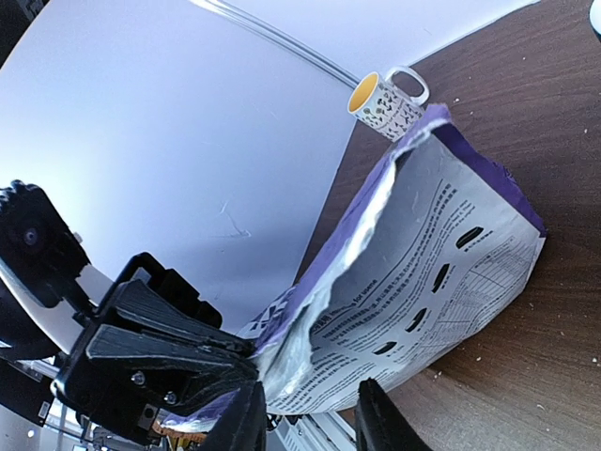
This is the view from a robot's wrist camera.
Operator: distance from camera to pixel (168, 110) (centimeters)?
Robot: 67.1 centimetres
Operator: How far off is pixel (215, 237) from whoever took this picture (centimeters)?
Robot: 71.5 centimetres
Operator: Distance of pixel (298, 275) from the lens (centimeters)?
Robot: 75.1 centimetres
Operator: Tell me which of pixel (534, 296) and pixel (456, 110) sits nearer to the lens.
Robot: pixel (534, 296)
Operator: which one is more distant pixel (90, 186) or pixel (303, 62)
Robot: pixel (303, 62)
Operator: What's the distance between pixel (168, 110) and pixel (90, 186) (centimeters)?
Robot: 25.2 centimetres
Operator: Tell me how far it is between pixel (456, 110) and pixel (303, 62). (in centimeters)
Robot: 51.5 centimetres
